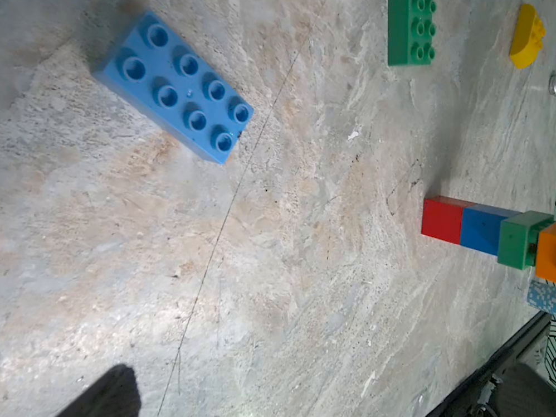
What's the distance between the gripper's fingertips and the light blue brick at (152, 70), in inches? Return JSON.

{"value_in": 5.0}

